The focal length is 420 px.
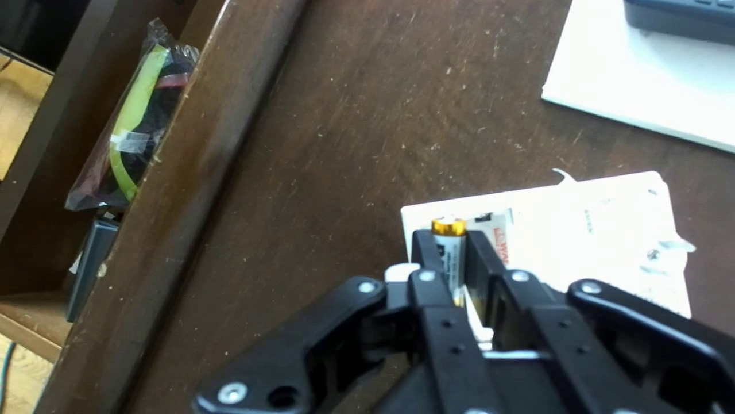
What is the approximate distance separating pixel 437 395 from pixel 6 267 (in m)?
0.367

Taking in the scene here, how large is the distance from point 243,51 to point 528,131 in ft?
0.529

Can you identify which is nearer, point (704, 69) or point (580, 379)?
point (580, 379)

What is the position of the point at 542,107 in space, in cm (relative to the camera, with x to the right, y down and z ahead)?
(9.4, -5.6, 23.2)

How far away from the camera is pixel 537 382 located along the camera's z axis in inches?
3.46

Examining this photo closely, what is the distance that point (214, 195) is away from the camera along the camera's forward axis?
0.781ft

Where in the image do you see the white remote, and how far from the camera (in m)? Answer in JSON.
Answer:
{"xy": [608, 230], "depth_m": 0.200}

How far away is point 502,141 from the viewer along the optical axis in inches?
9.14

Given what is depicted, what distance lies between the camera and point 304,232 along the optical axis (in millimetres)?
238

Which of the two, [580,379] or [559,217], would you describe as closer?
[580,379]

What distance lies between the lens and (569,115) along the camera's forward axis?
23.0 cm

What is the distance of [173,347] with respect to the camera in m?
0.239

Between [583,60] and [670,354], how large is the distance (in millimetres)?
180

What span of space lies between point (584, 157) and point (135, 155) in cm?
32.5

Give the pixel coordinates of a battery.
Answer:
(450, 256)

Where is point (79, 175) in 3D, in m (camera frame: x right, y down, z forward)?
(-0.226, -0.026, 0.326)

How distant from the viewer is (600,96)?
0.227 meters

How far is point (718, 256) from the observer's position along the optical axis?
0.706 ft

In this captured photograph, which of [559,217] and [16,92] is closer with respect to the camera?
[559,217]
